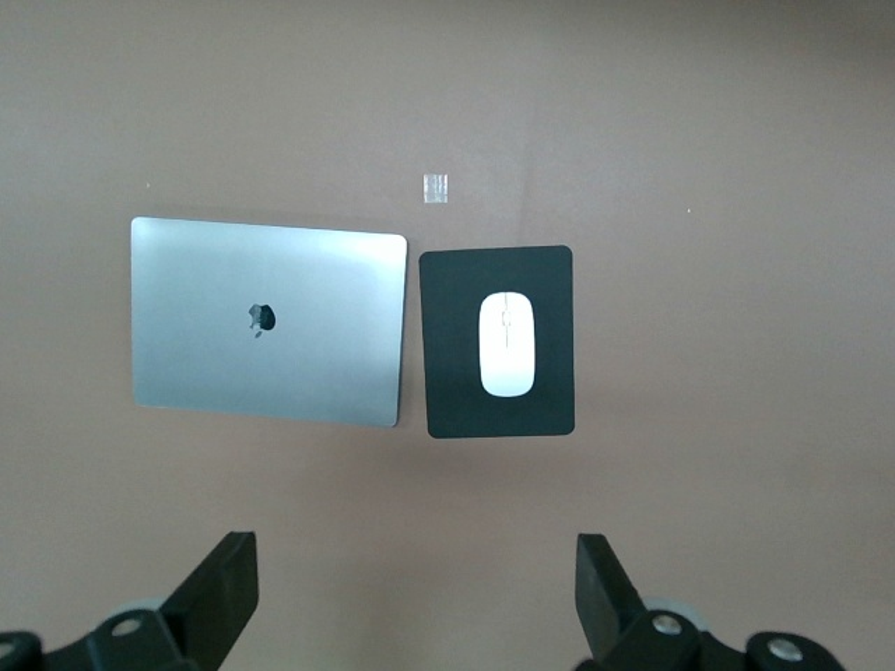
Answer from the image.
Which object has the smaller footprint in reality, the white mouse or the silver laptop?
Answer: The white mouse
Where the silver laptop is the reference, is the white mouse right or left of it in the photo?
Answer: Right
